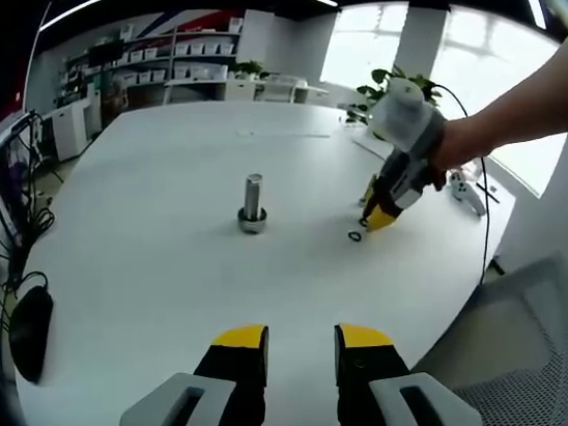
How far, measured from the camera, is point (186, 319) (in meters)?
0.17

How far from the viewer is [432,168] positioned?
0.21 meters

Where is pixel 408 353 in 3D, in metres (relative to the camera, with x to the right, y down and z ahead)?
(0.123, 0.138, 0.158)

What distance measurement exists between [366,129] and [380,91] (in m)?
0.20

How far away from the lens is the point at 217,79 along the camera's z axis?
2.60 m

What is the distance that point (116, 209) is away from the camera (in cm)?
26.1

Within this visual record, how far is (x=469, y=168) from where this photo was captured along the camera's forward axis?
3.173 feet

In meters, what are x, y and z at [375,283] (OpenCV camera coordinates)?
(0.106, 0.081, 0.229)

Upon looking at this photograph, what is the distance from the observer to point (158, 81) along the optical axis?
11.806ft

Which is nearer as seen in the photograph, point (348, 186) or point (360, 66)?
point (348, 186)

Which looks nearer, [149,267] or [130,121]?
[149,267]

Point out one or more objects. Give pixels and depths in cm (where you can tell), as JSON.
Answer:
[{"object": "washer", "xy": [355, 236], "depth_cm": 29.2}, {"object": "mesh chair", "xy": [534, 361]}, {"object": "black computer mouse", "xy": [32, 332]}, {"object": "upright threaded stud", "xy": [252, 203], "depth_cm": 24.9}]

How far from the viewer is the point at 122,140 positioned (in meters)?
0.48

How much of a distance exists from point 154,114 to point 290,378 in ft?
3.06

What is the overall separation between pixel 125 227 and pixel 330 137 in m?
0.62

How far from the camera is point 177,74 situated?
3717 millimetres

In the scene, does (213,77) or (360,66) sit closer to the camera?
(213,77)

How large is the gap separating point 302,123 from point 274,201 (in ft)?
1.73
